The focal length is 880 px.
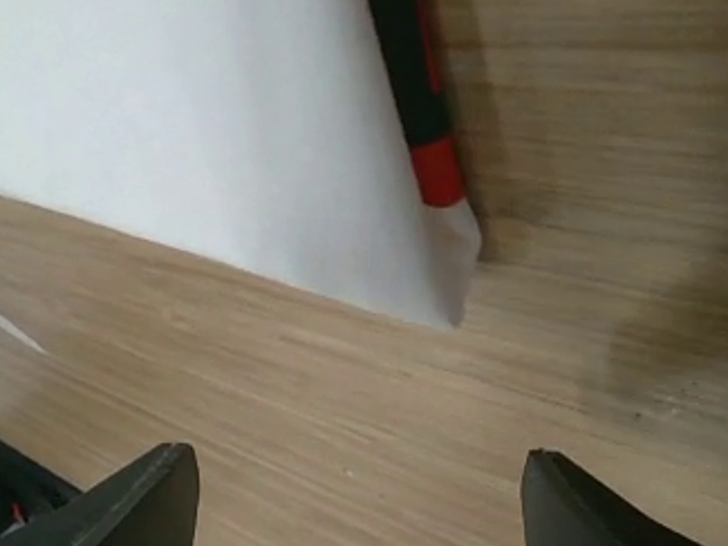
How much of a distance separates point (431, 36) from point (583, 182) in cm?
2.9

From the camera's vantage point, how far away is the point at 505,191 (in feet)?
0.443

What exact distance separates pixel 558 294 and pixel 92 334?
0.205 meters

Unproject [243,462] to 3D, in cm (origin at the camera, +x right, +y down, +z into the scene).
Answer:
(-4.0, 6.3, 28.8)

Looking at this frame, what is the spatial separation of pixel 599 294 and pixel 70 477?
16.62 inches

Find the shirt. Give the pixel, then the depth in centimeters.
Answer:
(99, 45), 16.3 centimeters

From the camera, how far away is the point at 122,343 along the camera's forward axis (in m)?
0.288

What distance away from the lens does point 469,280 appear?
146 mm

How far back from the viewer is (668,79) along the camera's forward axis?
0.106 meters

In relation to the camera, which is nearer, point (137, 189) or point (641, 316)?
point (641, 316)

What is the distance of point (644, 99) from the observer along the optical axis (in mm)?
110

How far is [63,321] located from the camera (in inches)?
12.36

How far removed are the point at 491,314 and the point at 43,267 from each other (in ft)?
0.614

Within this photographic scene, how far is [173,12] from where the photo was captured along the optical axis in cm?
14.4

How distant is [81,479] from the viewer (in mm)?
475

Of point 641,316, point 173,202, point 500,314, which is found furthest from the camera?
point 173,202

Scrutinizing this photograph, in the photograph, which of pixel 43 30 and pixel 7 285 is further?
pixel 7 285

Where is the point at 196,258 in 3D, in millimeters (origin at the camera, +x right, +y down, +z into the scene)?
(-41, -3, 216)
